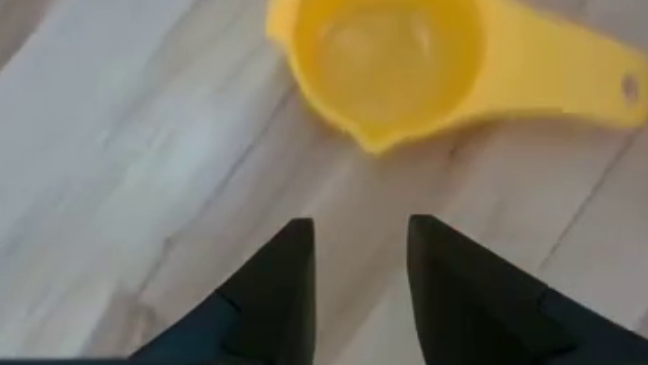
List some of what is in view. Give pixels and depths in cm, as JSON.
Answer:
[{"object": "yellow cup", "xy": [392, 44], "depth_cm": 23.5}]

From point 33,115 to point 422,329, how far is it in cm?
19.3

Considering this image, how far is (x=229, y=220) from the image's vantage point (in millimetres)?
232

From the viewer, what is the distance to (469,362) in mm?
79

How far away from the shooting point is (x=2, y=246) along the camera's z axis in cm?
22.6

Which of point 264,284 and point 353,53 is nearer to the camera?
point 264,284

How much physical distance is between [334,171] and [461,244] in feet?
0.472

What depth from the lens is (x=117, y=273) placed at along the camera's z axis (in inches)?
8.98

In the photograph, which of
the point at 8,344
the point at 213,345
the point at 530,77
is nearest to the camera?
the point at 213,345

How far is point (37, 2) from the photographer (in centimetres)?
23.4

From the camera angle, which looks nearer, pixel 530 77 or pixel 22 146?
pixel 530 77

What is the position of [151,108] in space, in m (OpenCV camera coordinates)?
(-0.070, -0.030, 0.233)

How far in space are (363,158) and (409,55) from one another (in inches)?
1.79

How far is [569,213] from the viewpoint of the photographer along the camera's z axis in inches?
9.42

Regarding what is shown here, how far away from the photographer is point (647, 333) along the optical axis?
0.238 metres

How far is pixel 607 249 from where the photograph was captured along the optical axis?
23.9cm

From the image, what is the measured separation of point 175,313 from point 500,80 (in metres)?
0.147

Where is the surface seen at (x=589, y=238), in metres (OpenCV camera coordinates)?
(0.105, 0.022, 0.239)
